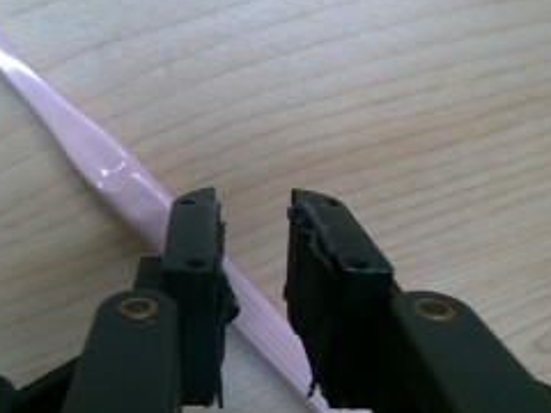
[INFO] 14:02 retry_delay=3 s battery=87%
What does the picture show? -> Two black gripper jaws are above a slim, pale pink handle lying on a light wood-grain surface.
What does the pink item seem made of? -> Shiny plastic
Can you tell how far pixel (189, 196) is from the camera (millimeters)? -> 97 mm.
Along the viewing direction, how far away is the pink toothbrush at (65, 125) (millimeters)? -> 114 mm.
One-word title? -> Gripper
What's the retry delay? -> 3 s
